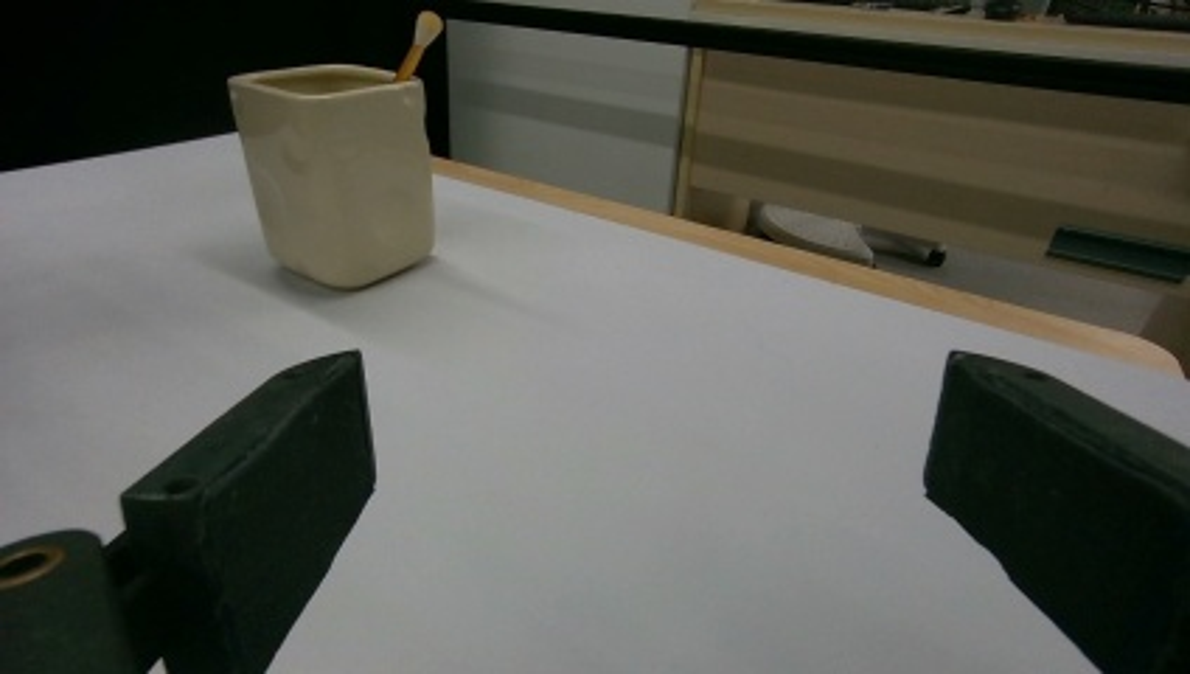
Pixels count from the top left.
<question>To pick up the cup near column 329, row 119, how wide is it across (cm)?</question>
<answer>9.7 centimeters.</answer>
<question>what depth is the cup near column 329, row 119 at
Use cm.</question>
<answer>29.3 centimeters.</answer>
